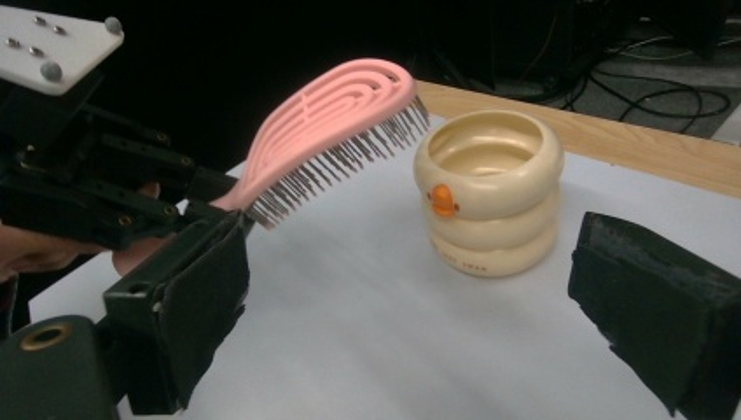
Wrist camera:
Trimming one side off the image so that the cup stays in, which side goes, the right or left?
A) right
B) left
B
Which half of the photo would a careless crop have to discard to lose the cup, right or left?
A) right
B) left
A
